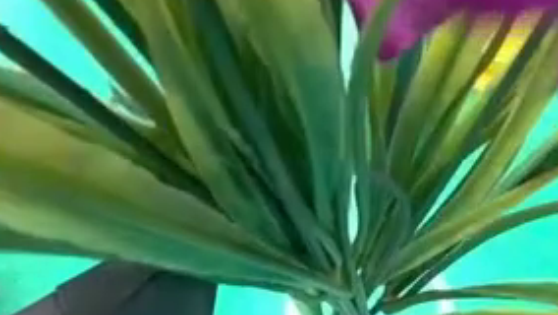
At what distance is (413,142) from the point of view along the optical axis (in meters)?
0.11

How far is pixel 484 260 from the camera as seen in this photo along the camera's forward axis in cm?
35.3

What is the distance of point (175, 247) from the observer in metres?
0.09

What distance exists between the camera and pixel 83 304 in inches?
2.88

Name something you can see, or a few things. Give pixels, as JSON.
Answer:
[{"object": "stems", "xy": [299, 77]}]

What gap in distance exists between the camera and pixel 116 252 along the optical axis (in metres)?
0.09
